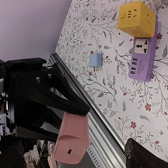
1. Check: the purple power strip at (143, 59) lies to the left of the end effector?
Nope.
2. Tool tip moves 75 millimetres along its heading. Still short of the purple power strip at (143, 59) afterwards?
Yep.
